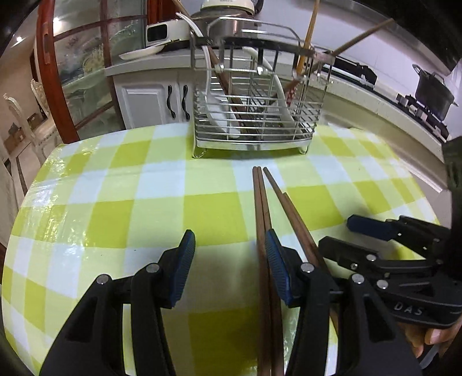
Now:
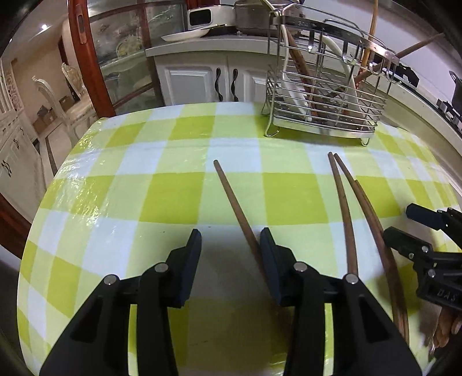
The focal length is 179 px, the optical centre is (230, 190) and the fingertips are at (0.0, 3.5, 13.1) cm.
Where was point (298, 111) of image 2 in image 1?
[221, 131]
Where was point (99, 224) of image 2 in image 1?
[56, 250]
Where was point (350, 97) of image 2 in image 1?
[280, 108]
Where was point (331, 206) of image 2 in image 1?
[252, 224]
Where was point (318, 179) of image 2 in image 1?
[240, 197]
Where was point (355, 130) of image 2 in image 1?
[287, 140]
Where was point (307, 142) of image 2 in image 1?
[235, 159]
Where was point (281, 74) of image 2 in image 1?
[204, 95]
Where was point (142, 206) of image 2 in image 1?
[86, 233]
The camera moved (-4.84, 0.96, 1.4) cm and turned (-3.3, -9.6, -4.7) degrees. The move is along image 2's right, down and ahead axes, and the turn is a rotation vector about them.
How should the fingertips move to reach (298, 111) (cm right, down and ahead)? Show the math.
Same point in image 1: (221, 131)
Lens distortion: too large to triangulate
Estimated depth ≈ 17.3 cm
Right of the camera ≈ 7.5 cm
Down from the camera ≈ -8.7 cm
Offset = (right, down, depth) - fingertips = (7.5, -8.7, 17.3) - (0.0, 3.5, 13.1) = (7.5, -12.2, 4.2) cm
Is that point where the fingertips would close? no
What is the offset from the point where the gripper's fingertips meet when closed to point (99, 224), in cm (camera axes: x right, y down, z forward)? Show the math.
Same point in image 1: (56, 250)
Lens distortion: too large to triangulate
Estimated depth ≈ 14.2 cm
Right of the camera ≈ -13.3 cm
Down from the camera ≈ 3.4 cm
Offset = (right, down, depth) - fingertips = (-13.3, 3.4, 14.2) - (0.0, 3.5, 13.1) = (-13.3, -0.1, 1.1) cm
Is that point where the fingertips would close? no
